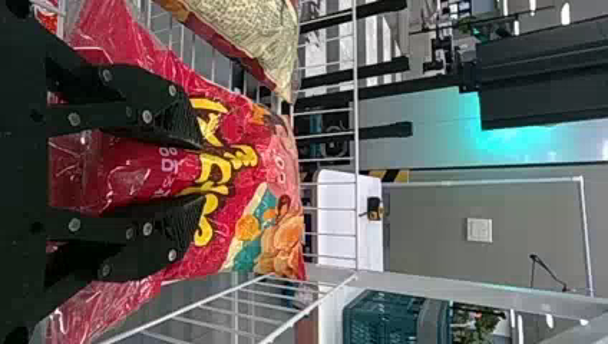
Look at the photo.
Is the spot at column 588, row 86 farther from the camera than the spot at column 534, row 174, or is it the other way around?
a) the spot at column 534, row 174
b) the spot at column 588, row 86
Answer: a)
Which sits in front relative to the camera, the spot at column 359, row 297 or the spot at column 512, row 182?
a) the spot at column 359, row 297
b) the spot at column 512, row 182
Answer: a)
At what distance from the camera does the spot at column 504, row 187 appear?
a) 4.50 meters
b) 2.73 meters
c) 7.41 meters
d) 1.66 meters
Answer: d)
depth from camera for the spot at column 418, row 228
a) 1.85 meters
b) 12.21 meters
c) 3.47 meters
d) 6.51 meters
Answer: a)
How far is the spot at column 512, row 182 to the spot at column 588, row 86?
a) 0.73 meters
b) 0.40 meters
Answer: a)
